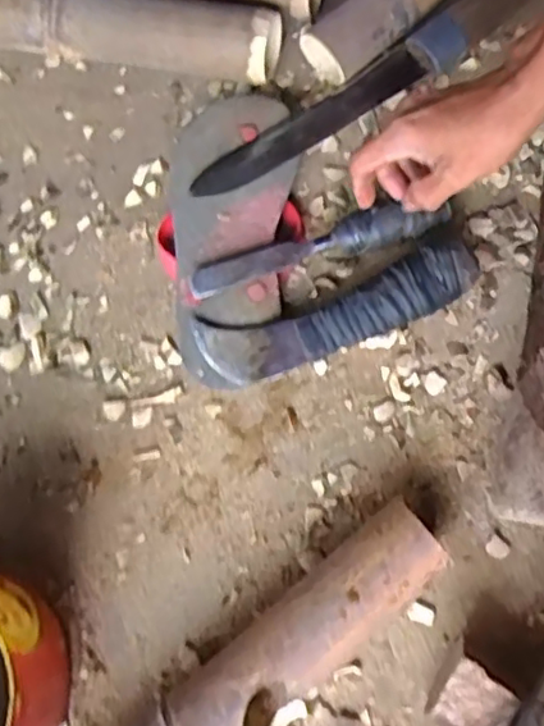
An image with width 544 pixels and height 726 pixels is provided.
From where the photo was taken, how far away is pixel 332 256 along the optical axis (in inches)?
22.10

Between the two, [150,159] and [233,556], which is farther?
[150,159]

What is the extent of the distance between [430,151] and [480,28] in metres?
0.205

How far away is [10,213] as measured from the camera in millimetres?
604

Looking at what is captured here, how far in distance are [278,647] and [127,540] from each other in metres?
0.135

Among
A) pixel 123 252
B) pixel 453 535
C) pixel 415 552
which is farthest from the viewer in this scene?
pixel 123 252

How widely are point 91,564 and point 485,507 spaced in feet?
0.885

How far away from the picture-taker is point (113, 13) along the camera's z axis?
0.565 meters

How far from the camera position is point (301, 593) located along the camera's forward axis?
0.481 meters

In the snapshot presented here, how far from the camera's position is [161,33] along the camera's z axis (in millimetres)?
561

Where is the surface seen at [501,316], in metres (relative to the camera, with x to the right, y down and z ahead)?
(0.171, -0.034, 0.543)

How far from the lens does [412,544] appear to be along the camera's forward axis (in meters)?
0.469

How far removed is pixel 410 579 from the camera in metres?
0.468

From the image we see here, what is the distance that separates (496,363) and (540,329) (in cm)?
6.0

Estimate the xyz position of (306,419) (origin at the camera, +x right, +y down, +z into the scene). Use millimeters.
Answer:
(26, 39, 546)

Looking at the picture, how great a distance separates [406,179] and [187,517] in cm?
27.7

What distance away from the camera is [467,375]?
537 millimetres

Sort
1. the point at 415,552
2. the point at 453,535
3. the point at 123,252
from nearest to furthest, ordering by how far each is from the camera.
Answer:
1. the point at 415,552
2. the point at 453,535
3. the point at 123,252

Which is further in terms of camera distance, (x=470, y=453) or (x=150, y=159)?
(x=150, y=159)

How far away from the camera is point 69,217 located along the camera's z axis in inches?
23.54

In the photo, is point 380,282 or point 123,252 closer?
point 380,282

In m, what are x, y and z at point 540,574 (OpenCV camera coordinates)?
(0.178, 0.137, 0.505)

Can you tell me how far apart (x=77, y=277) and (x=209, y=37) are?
21.4 centimetres
